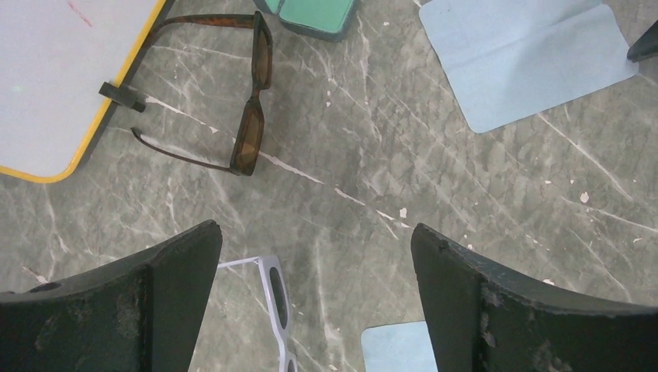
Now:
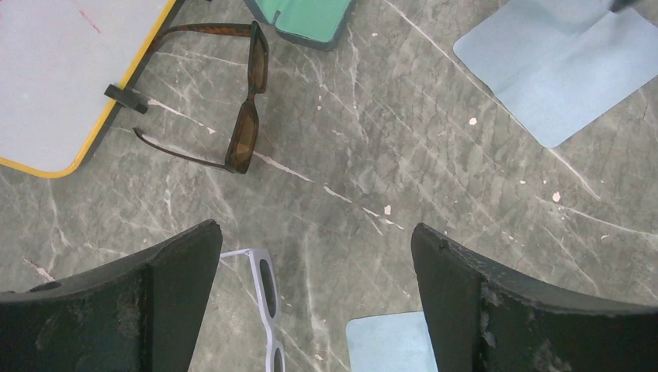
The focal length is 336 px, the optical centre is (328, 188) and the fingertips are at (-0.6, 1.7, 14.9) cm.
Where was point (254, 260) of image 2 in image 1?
[263, 268]
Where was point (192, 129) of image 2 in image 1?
[193, 128]
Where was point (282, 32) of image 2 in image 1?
[287, 22]
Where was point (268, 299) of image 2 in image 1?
[278, 308]
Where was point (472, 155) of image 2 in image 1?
[493, 153]
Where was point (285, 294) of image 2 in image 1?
[296, 302]
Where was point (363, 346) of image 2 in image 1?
[380, 356]
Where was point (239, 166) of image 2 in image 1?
[244, 168]
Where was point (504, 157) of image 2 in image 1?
[528, 155]
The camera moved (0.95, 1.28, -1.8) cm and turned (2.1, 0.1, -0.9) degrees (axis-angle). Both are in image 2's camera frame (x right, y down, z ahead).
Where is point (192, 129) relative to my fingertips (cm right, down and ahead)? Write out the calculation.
In image 1: (193, 128)
Lens distortion: small
Without the rotation = (193, 128) rotated by (-2.1, -0.1, 0.9) degrees = (194, 138)
Parallax in y = 138 - 129 = 9 px, too small to triangulate
Estimated depth: about 35.8 cm
Right of the camera = (x - centre x) * depth / focal length = (192 - 328) * 35.8 / 336 = -14.5 cm
Down from the camera = (y - centre y) * depth / focal length = (129 - 188) * 35.8 / 336 = -6.3 cm
From the fingertips = (right, down, depth) - fingertips = (-14.5, -6.3, 35.8) - (-0.6, 1.7, 14.9) = (-13.9, -8.0, 20.9) cm
If I closed now, would that point be between the fingertips? no
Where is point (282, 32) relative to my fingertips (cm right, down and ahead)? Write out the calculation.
In image 1: (287, 22)
Lens distortion: small
Without the rotation = (287, 22) rotated by (-2.1, -0.1, 0.9) degrees = (290, 36)
Parallax in x = 290 - 282 = 8 px, too small to triangulate
Estimated depth: about 34.1 cm
Right of the camera: about -4.6 cm
Down from the camera: about -16.0 cm
From the fingertips = (right, down, depth) - fingertips = (-4.6, -16.0, 34.1) - (-0.6, 1.7, 14.9) = (-4.0, -17.7, 19.2) cm
If I closed now, would that point be between the fingertips? no
